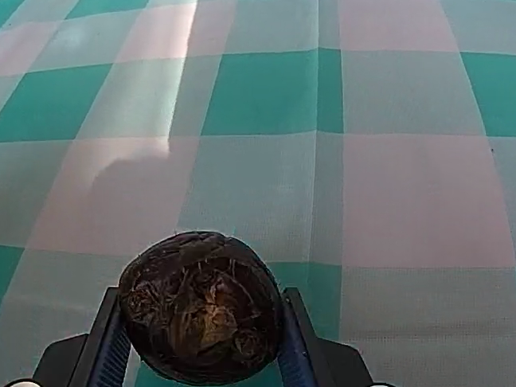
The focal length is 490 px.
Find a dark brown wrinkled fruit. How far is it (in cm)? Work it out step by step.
Pixel: (200, 306)
Opposite edges: (120, 314), (282, 303)
Size in the image = √((282 - 120)² + (314 - 303)²) = 162 px
Actual size ≈ 3.7 cm
Depth = focal length × actual size / size in the image = 490 × 3.7 / 162 = 11.2 cm
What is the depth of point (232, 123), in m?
0.196
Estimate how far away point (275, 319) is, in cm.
10.7
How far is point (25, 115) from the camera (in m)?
0.233
